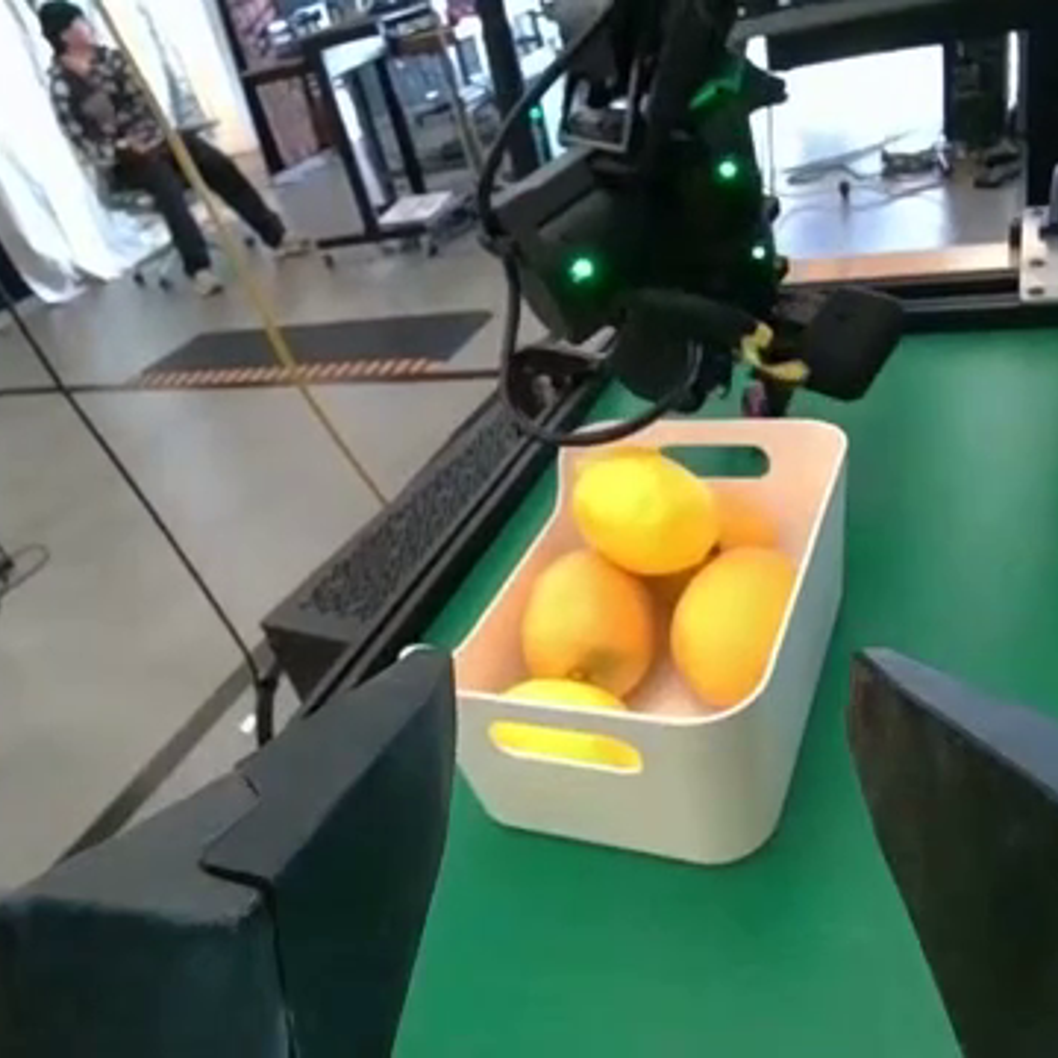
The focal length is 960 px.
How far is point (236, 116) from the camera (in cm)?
486.7
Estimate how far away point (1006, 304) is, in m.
0.637
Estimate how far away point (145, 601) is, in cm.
232.2
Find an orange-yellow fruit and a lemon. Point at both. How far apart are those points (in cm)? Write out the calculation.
Orange-yellow fruit: at (733, 603), depth ≈ 37.7 cm
Lemon: at (642, 498), depth ≈ 39.5 cm
Difference across the image ≈ 5.5 cm
Depth difference = 39.5 - 37.7 = 1.8 cm
Total distance = √(difference across the image² + depth difference²) = √(5.5² + 1.8²) = 5.8 cm
